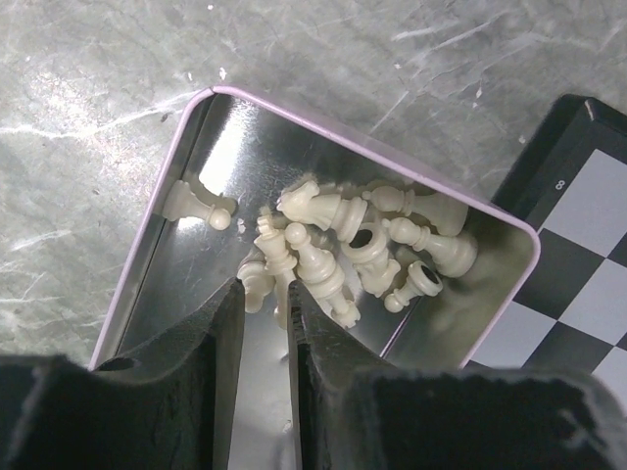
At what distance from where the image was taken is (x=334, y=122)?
148 millimetres

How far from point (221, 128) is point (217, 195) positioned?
0.03m

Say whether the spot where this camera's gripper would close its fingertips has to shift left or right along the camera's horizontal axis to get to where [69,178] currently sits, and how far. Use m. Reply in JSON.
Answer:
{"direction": "left", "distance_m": 0.079}

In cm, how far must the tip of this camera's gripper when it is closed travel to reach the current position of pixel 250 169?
4.6

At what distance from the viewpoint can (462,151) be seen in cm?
17.2

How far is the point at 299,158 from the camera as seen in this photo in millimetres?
162

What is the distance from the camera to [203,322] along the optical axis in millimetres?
100

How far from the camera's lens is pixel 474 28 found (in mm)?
157

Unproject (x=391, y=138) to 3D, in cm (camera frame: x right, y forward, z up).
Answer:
(3.0, 16.8, 3.8)

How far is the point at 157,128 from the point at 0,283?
99 mm

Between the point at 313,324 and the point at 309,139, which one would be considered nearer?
the point at 313,324

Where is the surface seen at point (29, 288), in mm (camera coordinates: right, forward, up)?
(-124, 174, -23)

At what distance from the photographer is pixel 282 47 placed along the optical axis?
152 millimetres

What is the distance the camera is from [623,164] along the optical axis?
16.3cm

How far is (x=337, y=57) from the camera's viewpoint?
0.15 meters

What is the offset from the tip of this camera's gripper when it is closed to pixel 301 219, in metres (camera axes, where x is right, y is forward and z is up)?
(0.012, 0.014, 0.024)

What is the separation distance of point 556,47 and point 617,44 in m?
0.02

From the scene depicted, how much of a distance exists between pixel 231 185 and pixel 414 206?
0.07m

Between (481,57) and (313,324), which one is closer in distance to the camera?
(313,324)

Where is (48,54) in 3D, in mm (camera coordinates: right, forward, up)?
(-95, 144, 65)

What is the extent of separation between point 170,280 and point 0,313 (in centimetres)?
8.0

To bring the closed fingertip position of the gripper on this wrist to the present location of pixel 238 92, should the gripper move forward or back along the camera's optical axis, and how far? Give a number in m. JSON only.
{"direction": "back", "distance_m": 0.040}

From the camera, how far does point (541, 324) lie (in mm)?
185

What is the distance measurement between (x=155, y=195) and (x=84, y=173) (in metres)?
0.06
